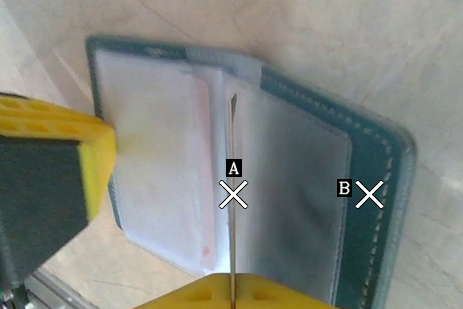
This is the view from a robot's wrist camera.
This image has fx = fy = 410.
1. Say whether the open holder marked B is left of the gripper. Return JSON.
{"answer": false}
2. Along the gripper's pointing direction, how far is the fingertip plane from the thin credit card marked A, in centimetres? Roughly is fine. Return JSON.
{"answer_cm": 6}
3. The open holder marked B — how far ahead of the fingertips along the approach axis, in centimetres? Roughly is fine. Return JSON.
{"answer_cm": 3}
